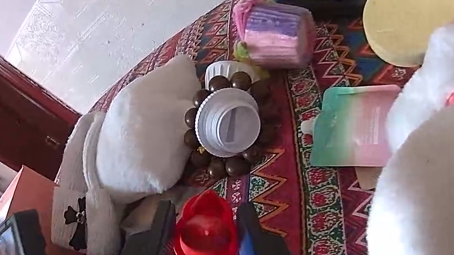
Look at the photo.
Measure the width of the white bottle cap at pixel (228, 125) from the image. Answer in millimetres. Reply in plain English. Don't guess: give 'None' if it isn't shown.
Maybe 57 mm.
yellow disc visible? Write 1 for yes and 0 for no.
1
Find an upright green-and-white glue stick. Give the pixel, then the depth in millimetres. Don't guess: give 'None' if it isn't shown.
None
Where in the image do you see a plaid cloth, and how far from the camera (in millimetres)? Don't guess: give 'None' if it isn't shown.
None
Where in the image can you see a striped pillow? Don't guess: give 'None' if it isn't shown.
None
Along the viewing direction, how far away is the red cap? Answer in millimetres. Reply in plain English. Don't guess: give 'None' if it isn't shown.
The depth is 108 mm.
